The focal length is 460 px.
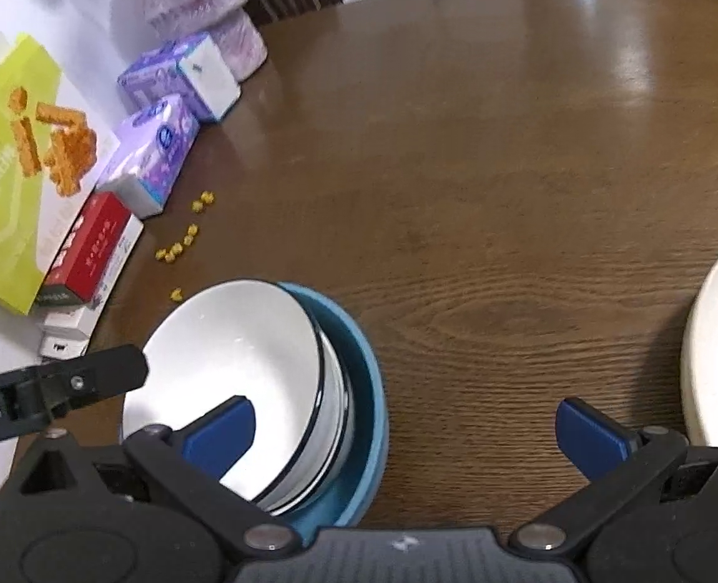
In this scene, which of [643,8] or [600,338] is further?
[643,8]

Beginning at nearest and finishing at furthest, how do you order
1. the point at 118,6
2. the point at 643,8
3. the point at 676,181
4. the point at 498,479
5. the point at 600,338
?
the point at 498,479, the point at 600,338, the point at 676,181, the point at 643,8, the point at 118,6

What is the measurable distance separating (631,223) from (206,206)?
381 mm

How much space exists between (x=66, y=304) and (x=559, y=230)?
17.70 inches

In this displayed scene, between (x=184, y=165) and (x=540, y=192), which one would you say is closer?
(x=540, y=192)

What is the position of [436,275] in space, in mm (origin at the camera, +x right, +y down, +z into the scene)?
(52, -11, 312)

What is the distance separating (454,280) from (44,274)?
0.387 m

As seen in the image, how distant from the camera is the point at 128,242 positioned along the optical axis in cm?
44.8

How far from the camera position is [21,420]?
0.127 m

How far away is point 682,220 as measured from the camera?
0.883 ft

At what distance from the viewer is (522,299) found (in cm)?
28.1

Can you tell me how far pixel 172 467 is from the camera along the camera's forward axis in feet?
0.255

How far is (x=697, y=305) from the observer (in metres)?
0.191

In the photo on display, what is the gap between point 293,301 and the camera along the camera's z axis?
218 millimetres

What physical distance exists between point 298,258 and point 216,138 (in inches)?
9.90

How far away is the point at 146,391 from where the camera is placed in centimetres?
23.2

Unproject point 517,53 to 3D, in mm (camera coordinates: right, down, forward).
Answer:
(165, -257, 432)

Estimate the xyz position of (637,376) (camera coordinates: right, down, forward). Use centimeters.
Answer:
(15.8, 5.0, 22.9)

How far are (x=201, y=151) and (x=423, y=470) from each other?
0.440 metres

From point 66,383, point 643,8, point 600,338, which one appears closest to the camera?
point 66,383

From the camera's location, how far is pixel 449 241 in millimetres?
325

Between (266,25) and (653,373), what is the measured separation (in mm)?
775

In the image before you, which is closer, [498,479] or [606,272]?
[498,479]
